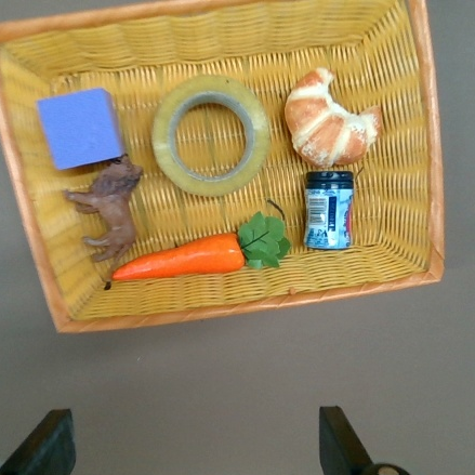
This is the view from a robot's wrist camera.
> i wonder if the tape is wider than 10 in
No.
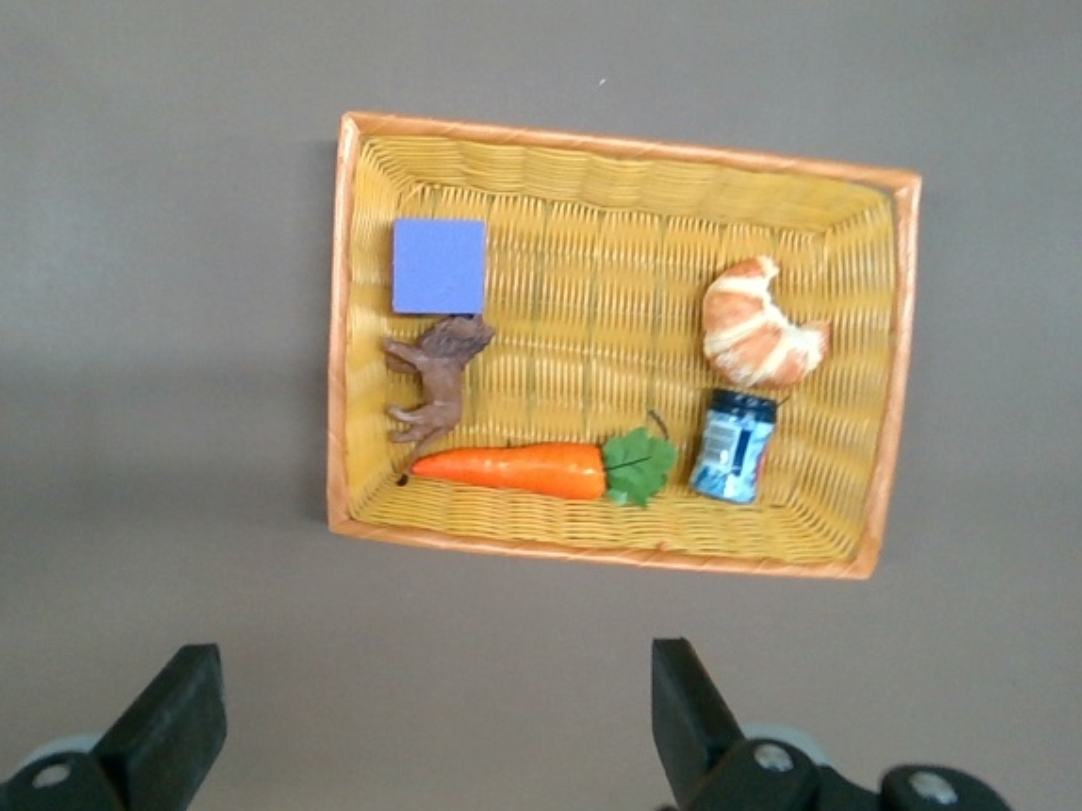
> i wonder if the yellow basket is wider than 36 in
No.
